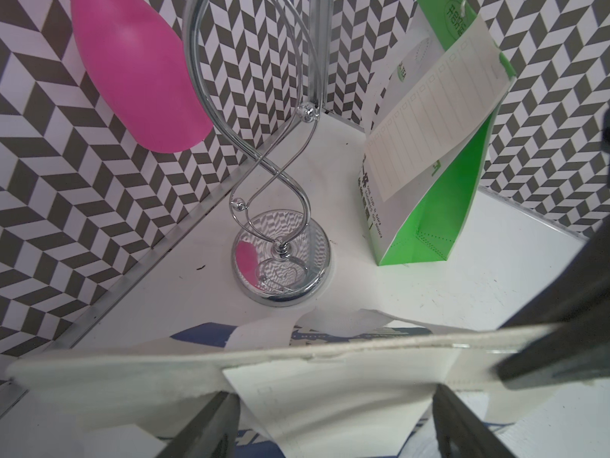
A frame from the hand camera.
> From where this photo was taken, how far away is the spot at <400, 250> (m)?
It's roughly 0.376 metres from the lens.
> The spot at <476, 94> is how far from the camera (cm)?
Looks like 19.7 centimetres.
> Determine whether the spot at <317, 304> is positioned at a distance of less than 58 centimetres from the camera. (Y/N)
Y
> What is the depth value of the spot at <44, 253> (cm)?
Roughly 28.9 centimetres from the viewpoint.
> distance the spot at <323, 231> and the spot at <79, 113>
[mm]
Just about 299 millimetres.
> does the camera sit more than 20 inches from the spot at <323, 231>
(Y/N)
N
